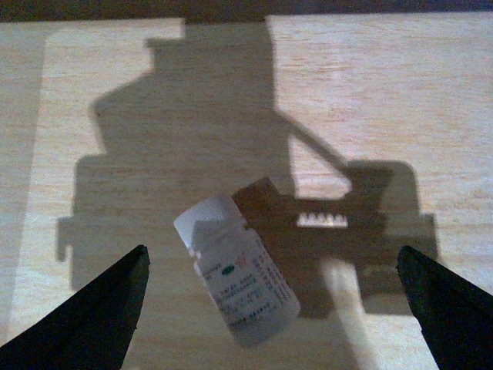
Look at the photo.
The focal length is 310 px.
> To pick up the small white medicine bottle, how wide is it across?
Around 0.025 m.
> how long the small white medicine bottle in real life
Around 0.053 m.
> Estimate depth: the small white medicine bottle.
Around 0.107 m.
